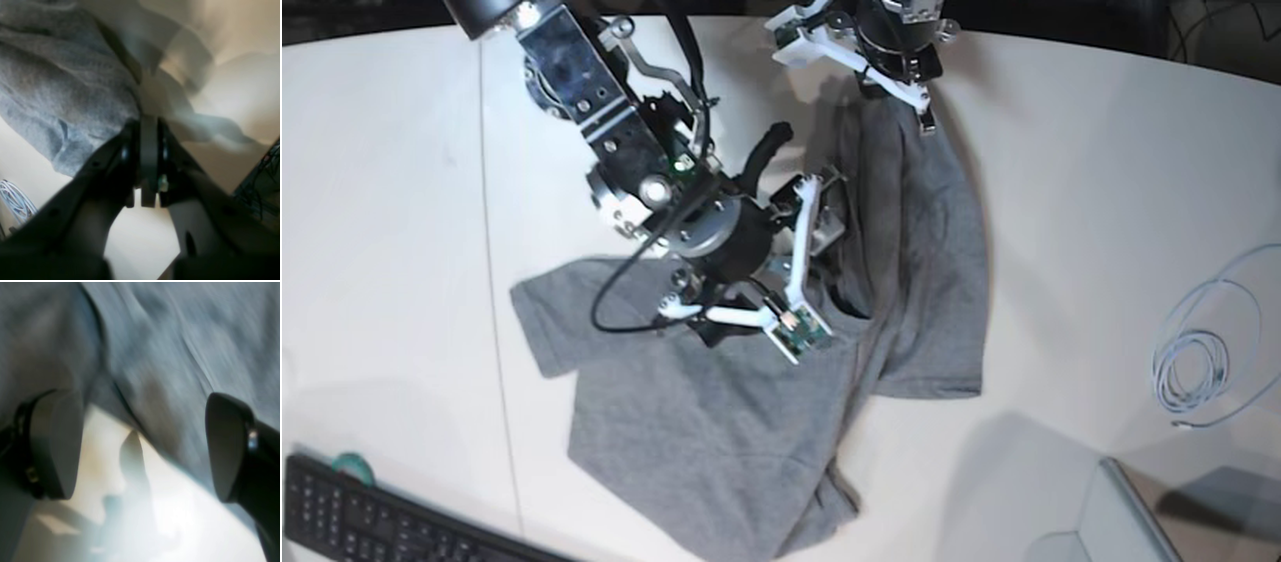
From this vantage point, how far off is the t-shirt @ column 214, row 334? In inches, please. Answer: 8.0in
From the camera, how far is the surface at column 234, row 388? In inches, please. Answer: 7.9in
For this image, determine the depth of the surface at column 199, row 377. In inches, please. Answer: 7.8in
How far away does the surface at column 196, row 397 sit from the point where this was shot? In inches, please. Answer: 7.8in
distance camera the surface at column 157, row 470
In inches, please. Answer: 7.6in
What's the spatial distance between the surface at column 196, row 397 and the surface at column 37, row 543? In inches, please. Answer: 6.3in
